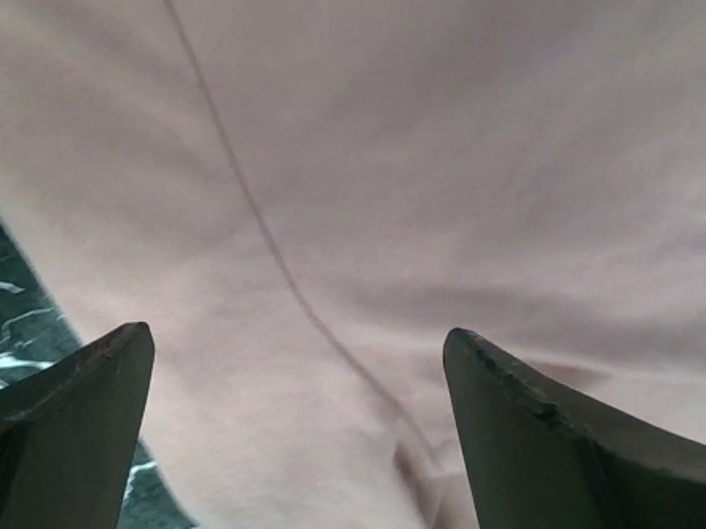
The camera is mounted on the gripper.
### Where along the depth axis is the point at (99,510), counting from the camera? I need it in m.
0.114

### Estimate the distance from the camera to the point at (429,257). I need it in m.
0.183

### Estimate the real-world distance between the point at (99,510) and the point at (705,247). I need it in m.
0.178

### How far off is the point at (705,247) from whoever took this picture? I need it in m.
0.191

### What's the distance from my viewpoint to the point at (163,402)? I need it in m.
0.192

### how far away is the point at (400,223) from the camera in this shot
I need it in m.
0.179

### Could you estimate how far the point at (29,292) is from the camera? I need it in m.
0.186

